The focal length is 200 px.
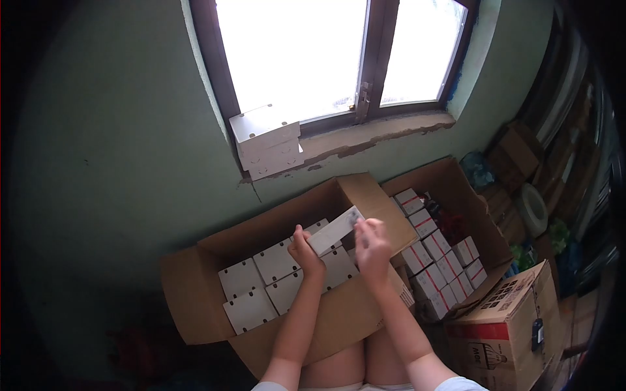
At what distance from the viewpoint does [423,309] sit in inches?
26.61

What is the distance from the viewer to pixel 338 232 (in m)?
0.422

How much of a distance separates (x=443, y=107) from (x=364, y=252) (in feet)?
2.238

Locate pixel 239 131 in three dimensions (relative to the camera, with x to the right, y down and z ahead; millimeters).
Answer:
(-162, -138, 375)

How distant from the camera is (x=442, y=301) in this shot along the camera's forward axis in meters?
0.644

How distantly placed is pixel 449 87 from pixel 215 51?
784 millimetres

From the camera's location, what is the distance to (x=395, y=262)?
672 millimetres

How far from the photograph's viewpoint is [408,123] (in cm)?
59.4

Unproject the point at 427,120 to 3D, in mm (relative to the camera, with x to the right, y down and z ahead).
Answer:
(392, -285, 611)

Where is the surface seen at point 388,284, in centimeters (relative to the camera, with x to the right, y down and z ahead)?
(13.8, 17.0, 35.7)

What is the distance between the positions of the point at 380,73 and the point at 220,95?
41.1 cm

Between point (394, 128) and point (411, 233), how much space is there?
33.1cm

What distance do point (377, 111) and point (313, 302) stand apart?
57.0 centimetres

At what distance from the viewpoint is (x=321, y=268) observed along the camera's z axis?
0.402 meters

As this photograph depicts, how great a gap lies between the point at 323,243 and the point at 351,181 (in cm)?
26.4

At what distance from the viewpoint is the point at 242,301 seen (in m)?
0.486

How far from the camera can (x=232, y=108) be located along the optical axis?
391mm

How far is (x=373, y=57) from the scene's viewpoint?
404mm
